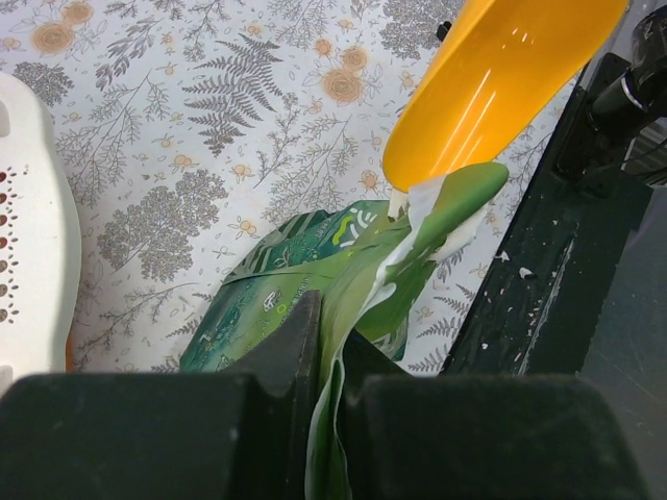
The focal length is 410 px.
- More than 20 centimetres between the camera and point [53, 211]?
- yes
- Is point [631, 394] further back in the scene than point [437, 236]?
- yes
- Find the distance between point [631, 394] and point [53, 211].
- 52.7 centimetres
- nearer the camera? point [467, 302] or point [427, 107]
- point [427, 107]
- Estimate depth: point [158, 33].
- 44.9 centimetres
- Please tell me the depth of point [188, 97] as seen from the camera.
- 43.1 centimetres
